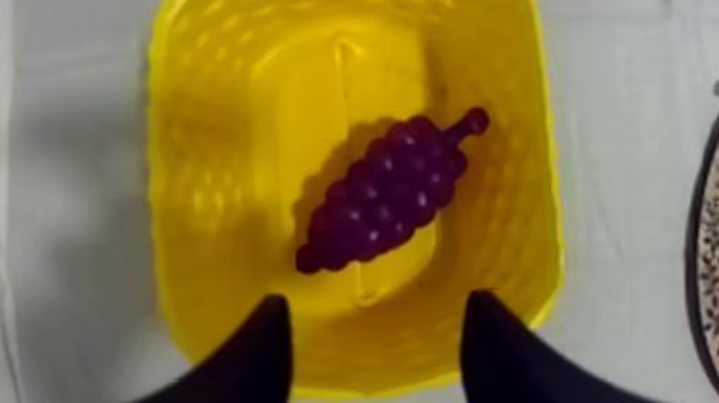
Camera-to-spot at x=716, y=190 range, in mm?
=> About 338 millimetres
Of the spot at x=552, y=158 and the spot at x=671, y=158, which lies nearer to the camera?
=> The spot at x=552, y=158
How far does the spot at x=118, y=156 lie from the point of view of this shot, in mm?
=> About 369 millimetres
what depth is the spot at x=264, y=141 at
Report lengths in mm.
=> About 359 millimetres
